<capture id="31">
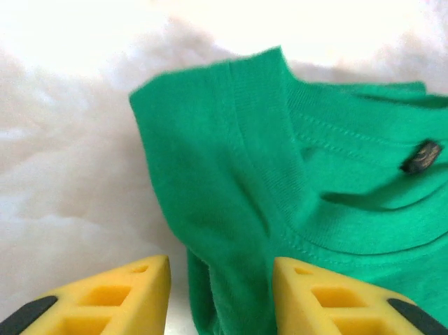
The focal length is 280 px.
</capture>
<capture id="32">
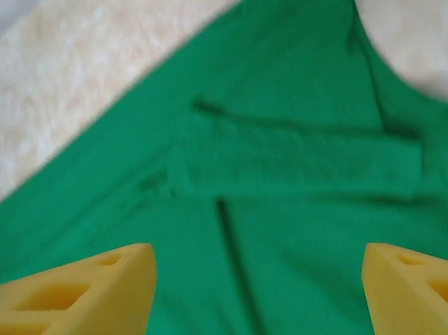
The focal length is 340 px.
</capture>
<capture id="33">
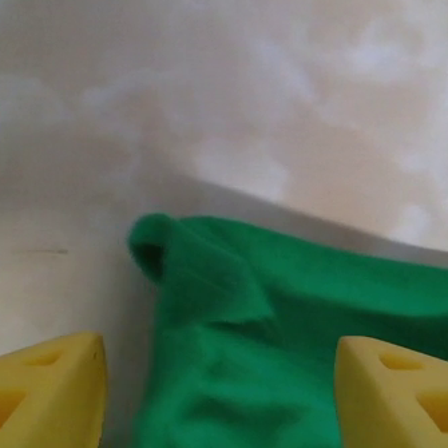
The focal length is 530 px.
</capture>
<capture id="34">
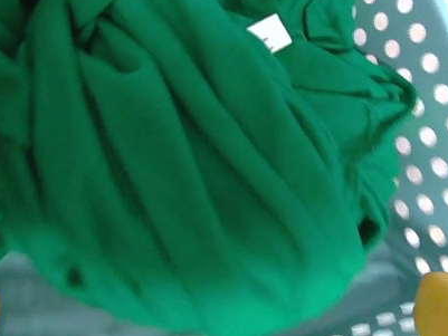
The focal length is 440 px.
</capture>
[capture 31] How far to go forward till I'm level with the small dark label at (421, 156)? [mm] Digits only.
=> 45
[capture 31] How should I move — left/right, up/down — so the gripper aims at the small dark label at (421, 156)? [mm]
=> right: 90, then up: 24
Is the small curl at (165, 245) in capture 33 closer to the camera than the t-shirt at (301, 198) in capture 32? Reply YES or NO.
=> YES.
